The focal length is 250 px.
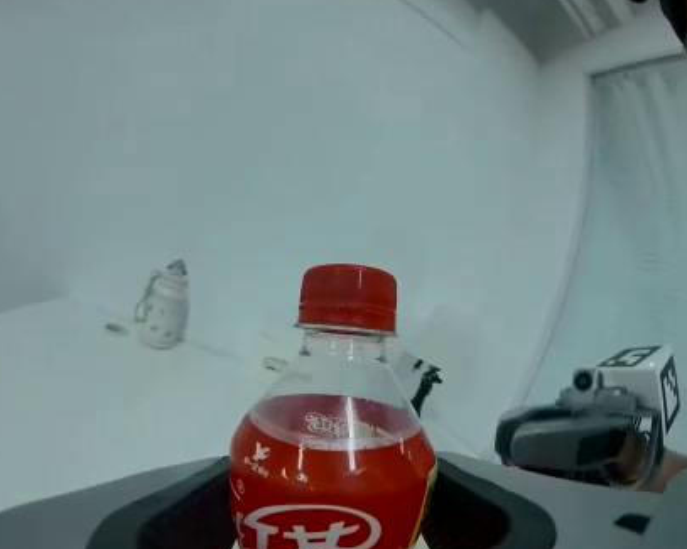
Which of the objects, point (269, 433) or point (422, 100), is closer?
point (269, 433)

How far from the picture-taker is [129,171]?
0.513 metres

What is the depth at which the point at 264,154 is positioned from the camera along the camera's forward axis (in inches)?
24.78

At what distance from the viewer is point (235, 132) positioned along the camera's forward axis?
0.603 m

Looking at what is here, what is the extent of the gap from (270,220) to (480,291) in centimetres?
73.9

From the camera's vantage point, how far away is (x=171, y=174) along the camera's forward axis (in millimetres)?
553

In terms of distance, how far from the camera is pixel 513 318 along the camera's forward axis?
0.771 meters

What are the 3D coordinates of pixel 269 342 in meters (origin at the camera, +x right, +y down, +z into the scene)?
(-0.169, 0.151, 0.552)

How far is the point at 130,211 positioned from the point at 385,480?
0.739 m

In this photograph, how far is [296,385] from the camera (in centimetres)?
6.7

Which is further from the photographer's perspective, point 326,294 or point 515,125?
point 515,125

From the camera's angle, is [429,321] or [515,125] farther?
[515,125]

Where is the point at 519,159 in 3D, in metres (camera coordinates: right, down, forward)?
(0.717, -0.499, 0.950)

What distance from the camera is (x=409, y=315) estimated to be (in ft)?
2.567

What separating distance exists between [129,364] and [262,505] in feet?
1.560

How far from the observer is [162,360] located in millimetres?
416

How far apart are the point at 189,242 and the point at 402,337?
65.8 centimetres

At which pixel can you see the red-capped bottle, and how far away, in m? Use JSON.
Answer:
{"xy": [333, 522], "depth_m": 0.043}
